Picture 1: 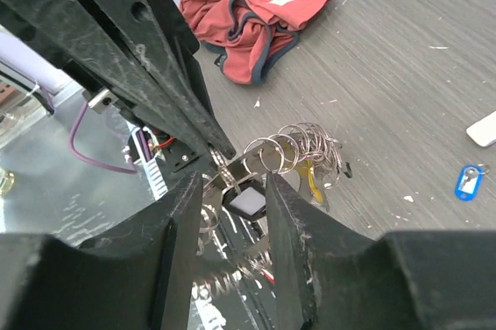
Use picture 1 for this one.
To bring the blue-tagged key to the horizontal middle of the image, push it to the left.
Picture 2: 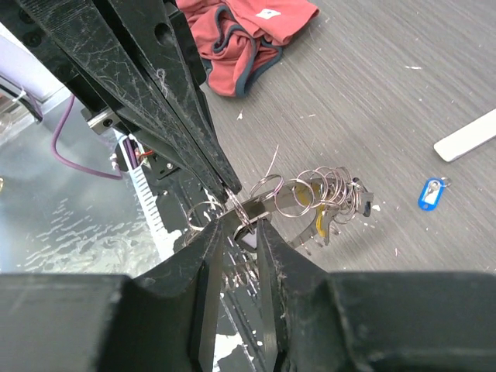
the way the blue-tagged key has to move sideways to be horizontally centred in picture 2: left.
